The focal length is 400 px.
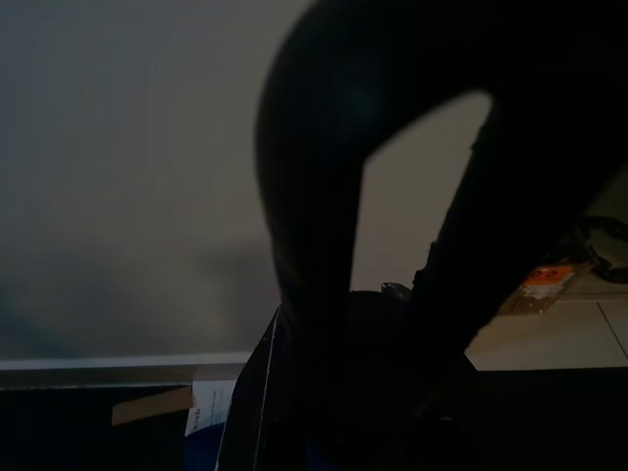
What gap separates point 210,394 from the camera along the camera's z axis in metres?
0.706

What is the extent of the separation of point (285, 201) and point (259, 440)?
0.039 metres

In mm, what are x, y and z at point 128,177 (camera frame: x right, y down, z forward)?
(-161, -47, 348)

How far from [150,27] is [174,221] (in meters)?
0.191

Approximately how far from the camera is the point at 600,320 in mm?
826

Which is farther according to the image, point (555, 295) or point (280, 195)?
point (555, 295)

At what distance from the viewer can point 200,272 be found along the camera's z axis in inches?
18.52

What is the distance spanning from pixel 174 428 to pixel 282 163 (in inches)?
28.94

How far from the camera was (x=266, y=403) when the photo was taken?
6.6 cm

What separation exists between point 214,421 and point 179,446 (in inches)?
2.59

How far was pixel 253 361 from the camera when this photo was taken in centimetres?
8.0

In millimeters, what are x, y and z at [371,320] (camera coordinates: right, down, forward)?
(11, 17, 75)

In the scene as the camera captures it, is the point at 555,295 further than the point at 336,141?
Yes

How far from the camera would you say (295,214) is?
0.067m

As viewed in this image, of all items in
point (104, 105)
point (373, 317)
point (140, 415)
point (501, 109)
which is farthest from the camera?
point (140, 415)

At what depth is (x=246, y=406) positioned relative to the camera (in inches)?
2.67

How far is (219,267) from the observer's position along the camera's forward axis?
0.464 meters

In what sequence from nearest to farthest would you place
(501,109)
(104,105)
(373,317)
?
(501,109), (373,317), (104,105)

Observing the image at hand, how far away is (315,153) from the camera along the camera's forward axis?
61mm

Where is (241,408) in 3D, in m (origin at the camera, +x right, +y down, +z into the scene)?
(-0.012, 0.031, 0.069)
